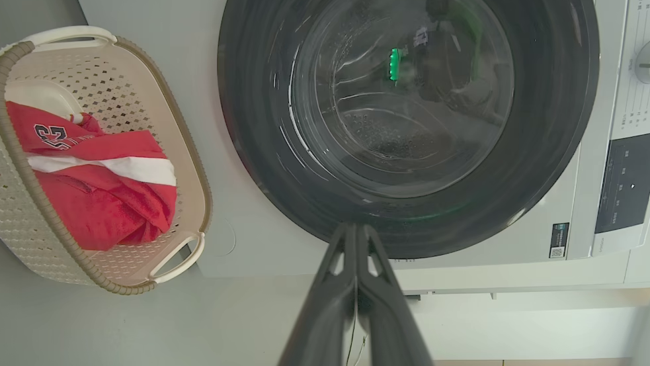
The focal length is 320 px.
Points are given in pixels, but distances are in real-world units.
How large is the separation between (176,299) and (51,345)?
0.721 ft

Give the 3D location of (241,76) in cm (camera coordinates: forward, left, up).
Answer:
(44.9, 10.8, 14.0)

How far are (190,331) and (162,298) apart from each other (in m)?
0.104

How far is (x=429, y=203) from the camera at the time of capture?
46.3 cm

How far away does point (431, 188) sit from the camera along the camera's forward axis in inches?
18.53

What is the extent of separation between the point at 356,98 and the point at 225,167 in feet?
0.773

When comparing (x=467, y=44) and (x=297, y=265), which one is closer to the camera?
(x=467, y=44)

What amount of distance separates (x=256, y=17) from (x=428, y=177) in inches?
12.39

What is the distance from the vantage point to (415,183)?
48.3 centimetres

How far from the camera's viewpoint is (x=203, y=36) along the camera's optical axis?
1.532 ft

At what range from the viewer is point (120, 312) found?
50.2 centimetres

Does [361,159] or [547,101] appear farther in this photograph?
[361,159]

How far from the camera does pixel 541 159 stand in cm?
38.6

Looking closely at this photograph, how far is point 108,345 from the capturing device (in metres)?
0.477

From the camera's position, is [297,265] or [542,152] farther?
[297,265]

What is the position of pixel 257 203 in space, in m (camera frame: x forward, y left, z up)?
(0.559, 0.111, -0.035)

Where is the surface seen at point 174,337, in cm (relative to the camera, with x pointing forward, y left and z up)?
(59.8, 27.2, -28.0)

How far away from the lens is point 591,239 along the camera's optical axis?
441 millimetres

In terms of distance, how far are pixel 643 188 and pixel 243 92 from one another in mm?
577

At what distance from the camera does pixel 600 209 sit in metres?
0.423

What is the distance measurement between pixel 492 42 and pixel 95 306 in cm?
63.5
